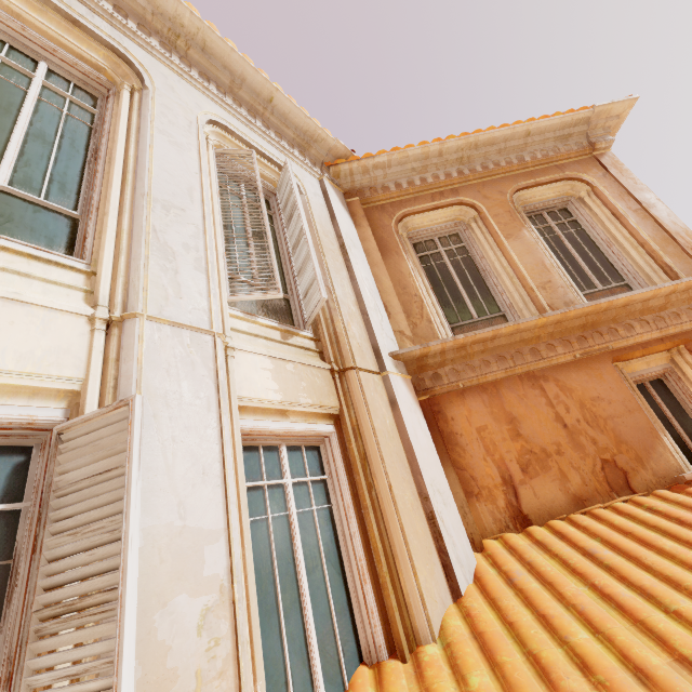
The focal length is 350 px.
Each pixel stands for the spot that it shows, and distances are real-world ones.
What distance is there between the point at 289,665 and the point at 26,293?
2.93 meters

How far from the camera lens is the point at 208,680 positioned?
167 cm

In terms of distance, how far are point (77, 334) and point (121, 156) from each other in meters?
1.98

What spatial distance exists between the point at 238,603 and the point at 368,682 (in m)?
1.47

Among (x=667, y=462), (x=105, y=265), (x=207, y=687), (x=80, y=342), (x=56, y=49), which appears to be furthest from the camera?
(x=667, y=462)

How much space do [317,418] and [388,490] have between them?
967mm

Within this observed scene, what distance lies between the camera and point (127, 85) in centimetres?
372

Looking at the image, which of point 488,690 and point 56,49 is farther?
point 56,49

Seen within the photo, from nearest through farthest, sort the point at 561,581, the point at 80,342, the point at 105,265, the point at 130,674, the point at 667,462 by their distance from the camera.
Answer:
the point at 130,674 < the point at 80,342 < the point at 105,265 < the point at 561,581 < the point at 667,462

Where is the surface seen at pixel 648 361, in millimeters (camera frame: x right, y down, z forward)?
(4466, 232, 5113)

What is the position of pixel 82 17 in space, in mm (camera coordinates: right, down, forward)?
(-2694, -3358, 3541)

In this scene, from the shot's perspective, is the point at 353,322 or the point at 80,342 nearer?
the point at 80,342

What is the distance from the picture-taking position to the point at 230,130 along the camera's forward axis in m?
4.70

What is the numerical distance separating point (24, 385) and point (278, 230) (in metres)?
3.77

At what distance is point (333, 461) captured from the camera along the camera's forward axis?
3.45 m

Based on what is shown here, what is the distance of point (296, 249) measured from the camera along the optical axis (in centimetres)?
457

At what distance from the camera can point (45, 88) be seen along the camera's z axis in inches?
131

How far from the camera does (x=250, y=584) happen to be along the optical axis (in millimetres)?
2145

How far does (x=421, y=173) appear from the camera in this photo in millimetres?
6641

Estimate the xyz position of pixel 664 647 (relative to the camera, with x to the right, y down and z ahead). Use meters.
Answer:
(2.12, 2.00, 2.30)

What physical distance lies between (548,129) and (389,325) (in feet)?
17.4

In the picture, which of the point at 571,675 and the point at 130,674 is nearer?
the point at 130,674

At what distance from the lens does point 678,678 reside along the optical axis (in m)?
2.07
